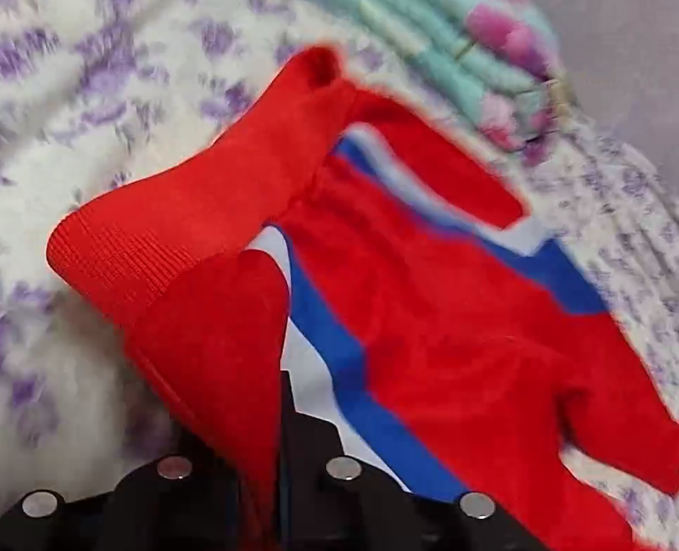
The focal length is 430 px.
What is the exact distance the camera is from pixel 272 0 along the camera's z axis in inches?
12.63

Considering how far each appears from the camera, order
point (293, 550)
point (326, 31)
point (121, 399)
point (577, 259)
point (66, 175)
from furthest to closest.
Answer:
point (577, 259) → point (326, 31) → point (66, 175) → point (121, 399) → point (293, 550)

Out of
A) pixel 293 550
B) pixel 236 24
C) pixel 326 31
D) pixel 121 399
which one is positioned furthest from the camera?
pixel 326 31

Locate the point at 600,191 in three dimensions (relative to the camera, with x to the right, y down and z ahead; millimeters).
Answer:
(447, -138, 623)

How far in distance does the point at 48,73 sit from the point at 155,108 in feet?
0.19

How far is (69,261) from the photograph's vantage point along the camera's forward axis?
9.9cm

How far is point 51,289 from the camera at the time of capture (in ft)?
0.39

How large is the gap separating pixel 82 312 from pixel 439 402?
0.14m

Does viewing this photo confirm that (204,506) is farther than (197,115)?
No

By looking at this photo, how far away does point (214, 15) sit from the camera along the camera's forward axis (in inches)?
10.20

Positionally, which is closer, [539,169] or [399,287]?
[399,287]

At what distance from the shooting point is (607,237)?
1.830 ft

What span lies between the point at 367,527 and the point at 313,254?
0.12m

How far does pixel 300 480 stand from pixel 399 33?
0.42 metres

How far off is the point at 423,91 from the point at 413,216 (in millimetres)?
215

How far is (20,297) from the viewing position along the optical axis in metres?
0.11

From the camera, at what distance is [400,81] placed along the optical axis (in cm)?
35.8

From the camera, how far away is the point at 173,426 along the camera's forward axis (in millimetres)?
122

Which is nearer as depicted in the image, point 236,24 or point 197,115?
point 197,115

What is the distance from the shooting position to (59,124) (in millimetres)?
150

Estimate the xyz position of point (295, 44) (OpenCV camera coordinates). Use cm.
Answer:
(-2.7, -17.5, 29.4)

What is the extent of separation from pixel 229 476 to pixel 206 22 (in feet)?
0.94

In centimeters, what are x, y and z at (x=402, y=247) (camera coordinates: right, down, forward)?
(3.0, -1.3, 20.1)
